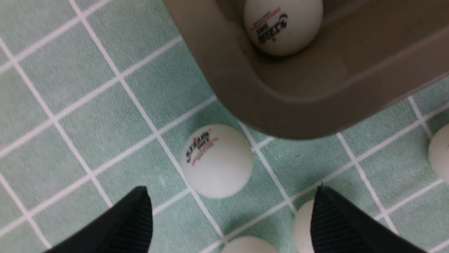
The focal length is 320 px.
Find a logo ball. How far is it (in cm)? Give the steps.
Pixel: (217, 160)
Opposite edges: (188, 139), (246, 183)
Size in the image = sqrt((246 - 188)**2 + (183 - 139)**2) = 73 px
Actual size ~ 3.9 cm
Distance = focal length * actual size / size in the image = 320 * 3.9 / 73 = 17.1 cm
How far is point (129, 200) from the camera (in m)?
0.100
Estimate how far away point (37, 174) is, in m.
0.196
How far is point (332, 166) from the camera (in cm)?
19.9
